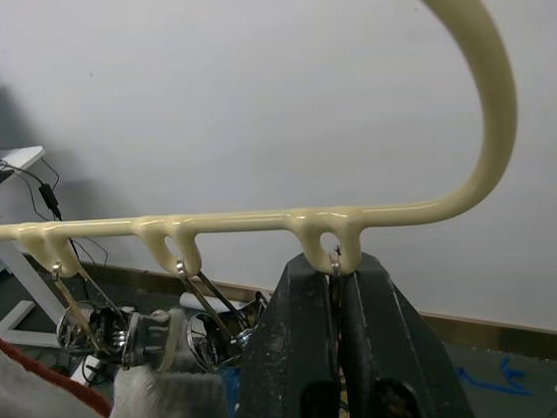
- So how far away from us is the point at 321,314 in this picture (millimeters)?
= 70
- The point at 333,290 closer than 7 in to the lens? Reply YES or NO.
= YES
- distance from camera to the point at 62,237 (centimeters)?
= 10.8
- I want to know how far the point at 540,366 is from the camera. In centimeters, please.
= 86.1
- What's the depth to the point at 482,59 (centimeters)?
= 6.7
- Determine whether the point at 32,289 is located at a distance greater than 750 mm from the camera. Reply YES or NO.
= YES
